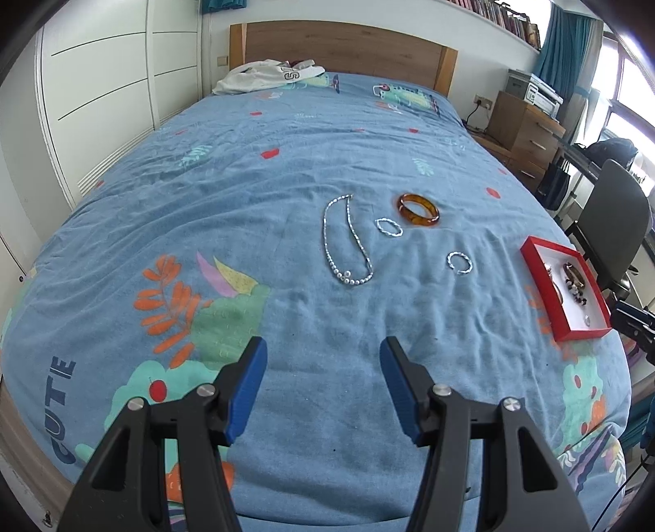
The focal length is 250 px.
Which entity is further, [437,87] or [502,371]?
[437,87]

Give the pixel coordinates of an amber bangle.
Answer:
(418, 210)

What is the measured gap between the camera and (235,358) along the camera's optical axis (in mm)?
223

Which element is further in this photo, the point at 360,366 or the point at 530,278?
the point at 530,278

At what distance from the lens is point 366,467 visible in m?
0.169

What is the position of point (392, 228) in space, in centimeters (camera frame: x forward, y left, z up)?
(35.3, -10.0, 6.9)

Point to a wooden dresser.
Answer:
(524, 127)

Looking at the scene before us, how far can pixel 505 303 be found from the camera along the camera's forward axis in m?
0.283

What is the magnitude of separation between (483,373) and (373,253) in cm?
20.2

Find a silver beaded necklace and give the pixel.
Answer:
(347, 242)

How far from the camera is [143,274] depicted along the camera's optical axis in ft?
0.876

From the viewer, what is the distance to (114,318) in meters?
0.226

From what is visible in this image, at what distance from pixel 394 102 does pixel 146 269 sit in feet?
4.313

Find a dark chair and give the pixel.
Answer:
(610, 229)

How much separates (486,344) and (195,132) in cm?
83.3

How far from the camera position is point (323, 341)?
0.246m

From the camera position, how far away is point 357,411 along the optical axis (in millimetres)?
206

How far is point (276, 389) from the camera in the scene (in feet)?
0.697

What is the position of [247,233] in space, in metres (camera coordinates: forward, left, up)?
(0.319, 0.102, 0.056)

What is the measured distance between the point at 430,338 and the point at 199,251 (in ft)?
0.973

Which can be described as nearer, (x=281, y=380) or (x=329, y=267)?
(x=281, y=380)
